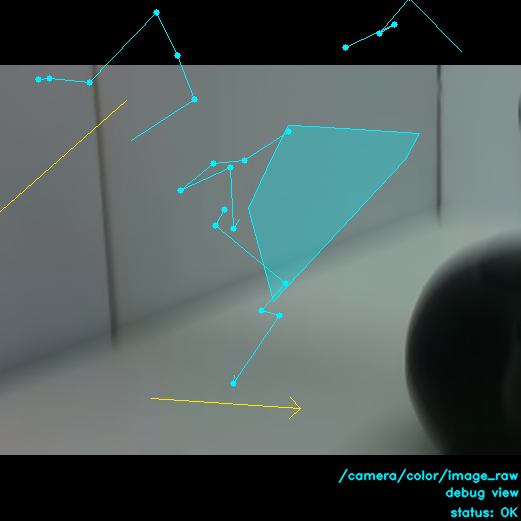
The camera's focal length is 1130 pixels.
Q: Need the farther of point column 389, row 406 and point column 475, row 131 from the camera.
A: Point column 475, row 131.
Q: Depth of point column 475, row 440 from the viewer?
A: 0.453m.
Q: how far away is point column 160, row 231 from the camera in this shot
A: 0.713m.
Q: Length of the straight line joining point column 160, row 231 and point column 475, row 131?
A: 0.373m.
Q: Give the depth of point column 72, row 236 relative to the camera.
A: 0.655m.
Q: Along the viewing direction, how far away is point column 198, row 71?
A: 0.723m.
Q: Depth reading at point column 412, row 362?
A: 0.483m.
